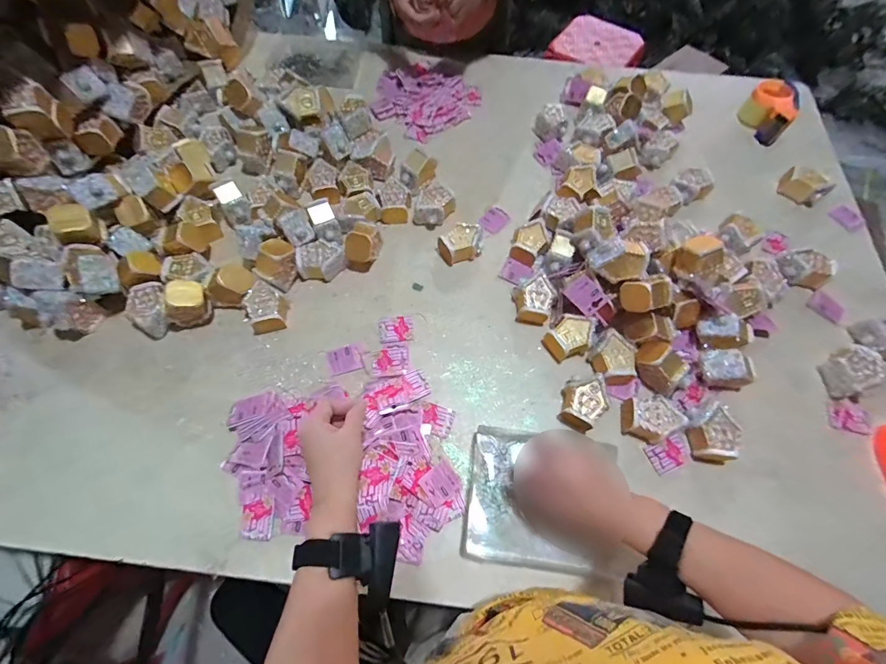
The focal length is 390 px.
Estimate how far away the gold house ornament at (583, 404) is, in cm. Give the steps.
Opposite edges: (583, 379), (583, 432)
Actual size ≈ 8.5 cm
Size in the image = 432 - 379 = 53 px
Distance = focal length · actual size / size in the image = 390 · 8.5 / 53 = 62.5 cm
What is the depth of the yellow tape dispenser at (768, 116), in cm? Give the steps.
Opposite edges: (796, 89), (754, 136)
Actual size ≈ 14.5 cm
Size in the image = √((796 - 754)² + (136 - 89)²) = 63 px
Distance = focal length · actual size / size in the image = 390 · 14.5 / 63 = 89.8 cm
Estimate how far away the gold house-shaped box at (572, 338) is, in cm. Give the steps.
Opposite edges: (591, 318), (552, 358)
Actual size ≈ 9.3 cm
Size in the image = √((591 - 552)² + (358 - 318)²) = 56 px
Distance = focal length · actual size / size in the image = 390 · 9.3 / 56 = 64.8 cm
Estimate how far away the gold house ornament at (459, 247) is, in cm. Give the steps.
Opposite edges: (437, 243), (480, 243)
Actual size ≈ 8.2 cm
Size in the image = 480 - 437 = 43 px
Distance = focal length · actual size / size in the image = 390 · 8.2 / 43 = 74.4 cm
